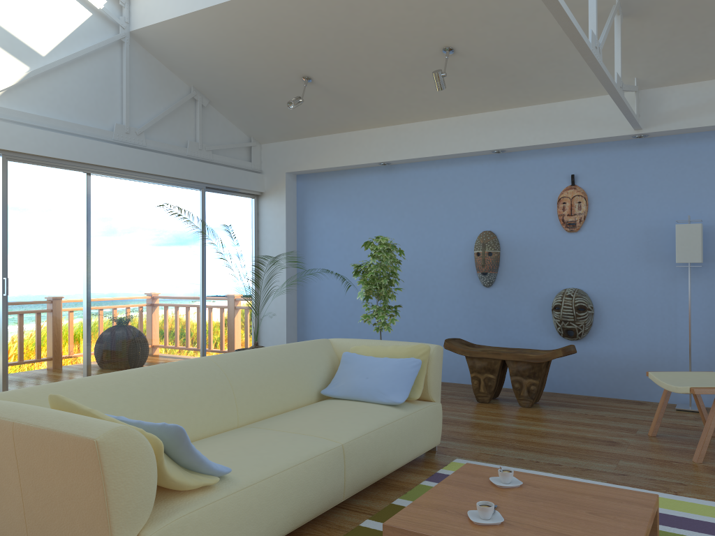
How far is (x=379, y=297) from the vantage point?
5261 millimetres

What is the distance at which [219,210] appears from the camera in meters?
6.59

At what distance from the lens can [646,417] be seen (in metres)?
4.59

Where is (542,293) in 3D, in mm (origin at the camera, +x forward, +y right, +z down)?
(5608, 1679, 231)

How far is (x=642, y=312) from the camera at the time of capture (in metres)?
5.18

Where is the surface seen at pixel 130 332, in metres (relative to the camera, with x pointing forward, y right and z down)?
(5.54, -2.03, 0.58)

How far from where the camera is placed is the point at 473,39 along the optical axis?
4.81m

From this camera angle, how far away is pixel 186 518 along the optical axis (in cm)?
196

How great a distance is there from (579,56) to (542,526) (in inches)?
150

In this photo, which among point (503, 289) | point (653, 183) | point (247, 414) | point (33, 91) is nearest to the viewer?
point (247, 414)

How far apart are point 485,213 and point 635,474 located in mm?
3061

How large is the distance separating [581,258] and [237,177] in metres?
3.59

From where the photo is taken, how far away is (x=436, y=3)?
14.9ft

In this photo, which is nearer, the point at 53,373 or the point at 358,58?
the point at 53,373

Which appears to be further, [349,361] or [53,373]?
[53,373]

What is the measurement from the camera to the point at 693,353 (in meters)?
4.98

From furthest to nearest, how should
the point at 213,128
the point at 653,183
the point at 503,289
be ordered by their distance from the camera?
the point at 213,128
the point at 503,289
the point at 653,183

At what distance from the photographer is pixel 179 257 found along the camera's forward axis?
19.8 feet

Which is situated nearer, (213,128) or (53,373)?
(53,373)

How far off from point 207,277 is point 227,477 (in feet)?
14.4

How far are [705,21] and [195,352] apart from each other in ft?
16.9

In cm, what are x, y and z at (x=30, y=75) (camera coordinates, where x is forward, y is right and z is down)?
(474, -250, -148)

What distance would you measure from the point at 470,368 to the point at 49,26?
4400 mm
